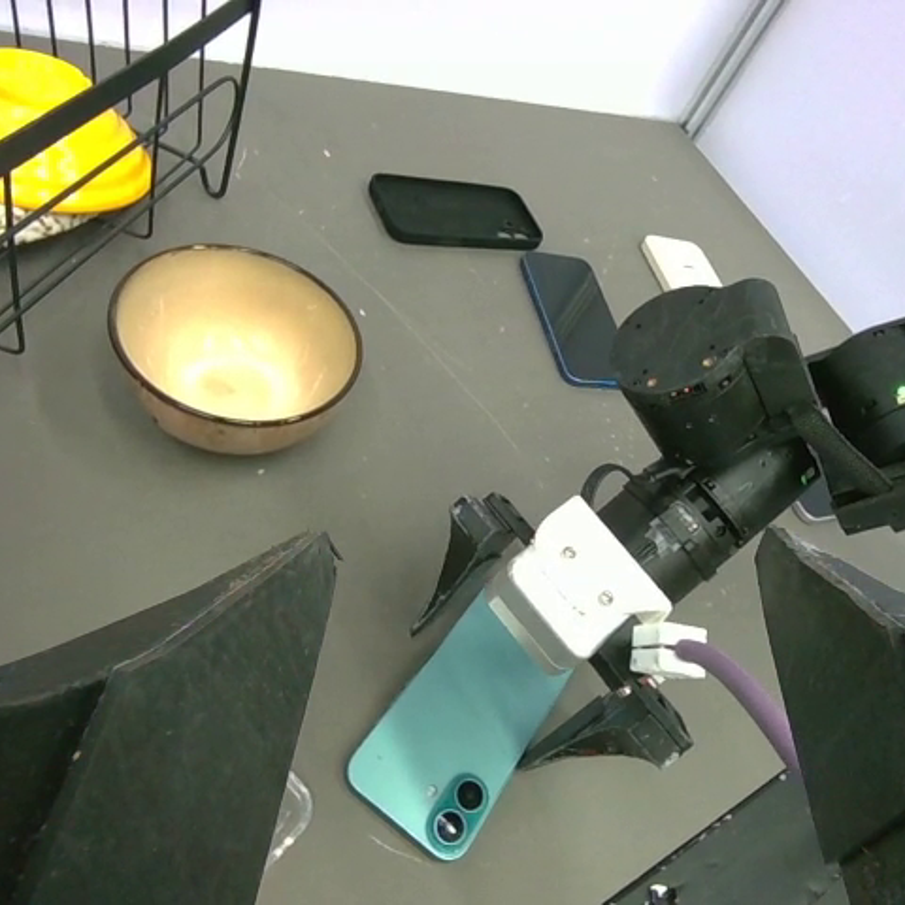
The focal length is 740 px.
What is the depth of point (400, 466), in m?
0.470
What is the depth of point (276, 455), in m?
0.435
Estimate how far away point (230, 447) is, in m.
0.383
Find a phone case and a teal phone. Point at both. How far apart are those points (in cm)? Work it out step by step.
Phone case: pixel (425, 212), depth ≈ 63.0 cm
Teal phone: pixel (438, 758), depth ≈ 36.8 cm
Gap in the image plane ≈ 36.3 cm
Depth gap = 63.0 − 36.8 = 26.2 cm
Total distance = √(gap in the image plane² + depth gap²) = √(36.3² + 26.2²) = 44.8 cm
